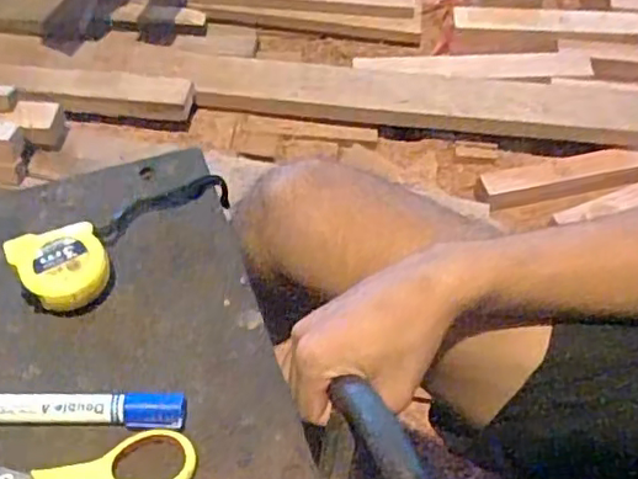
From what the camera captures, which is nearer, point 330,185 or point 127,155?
point 330,185

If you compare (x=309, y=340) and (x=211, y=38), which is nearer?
(x=309, y=340)

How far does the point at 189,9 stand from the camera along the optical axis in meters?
1.500

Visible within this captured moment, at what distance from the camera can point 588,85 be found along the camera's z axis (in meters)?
1.399

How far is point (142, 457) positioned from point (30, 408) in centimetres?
7.3

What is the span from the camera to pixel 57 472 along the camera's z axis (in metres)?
0.377

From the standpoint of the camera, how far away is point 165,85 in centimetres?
134.4

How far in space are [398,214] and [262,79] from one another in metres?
0.971

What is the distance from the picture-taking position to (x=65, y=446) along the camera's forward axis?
0.394 m

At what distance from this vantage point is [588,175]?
4.340ft

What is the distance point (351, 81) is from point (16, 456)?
1.097 m

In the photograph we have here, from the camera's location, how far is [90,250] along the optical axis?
17.73 inches

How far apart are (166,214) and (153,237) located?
0.020 m

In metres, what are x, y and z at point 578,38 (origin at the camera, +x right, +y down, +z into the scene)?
(0.498, -0.382, 1.494)

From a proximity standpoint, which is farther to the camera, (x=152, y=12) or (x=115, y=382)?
(x=152, y=12)

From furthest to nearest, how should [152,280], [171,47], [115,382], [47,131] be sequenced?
[171,47] → [47,131] → [152,280] → [115,382]

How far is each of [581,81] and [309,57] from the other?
0.543 m

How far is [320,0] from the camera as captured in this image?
155.1 cm

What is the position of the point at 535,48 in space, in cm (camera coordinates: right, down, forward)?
(41.1, -36.0, 147.3)

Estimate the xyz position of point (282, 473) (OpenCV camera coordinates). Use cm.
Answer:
(-2.1, 13.6, 39.5)

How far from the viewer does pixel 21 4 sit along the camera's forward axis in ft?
4.570

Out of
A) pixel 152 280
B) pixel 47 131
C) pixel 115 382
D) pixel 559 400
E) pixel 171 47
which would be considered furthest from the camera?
pixel 171 47

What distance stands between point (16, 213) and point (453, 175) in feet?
3.303
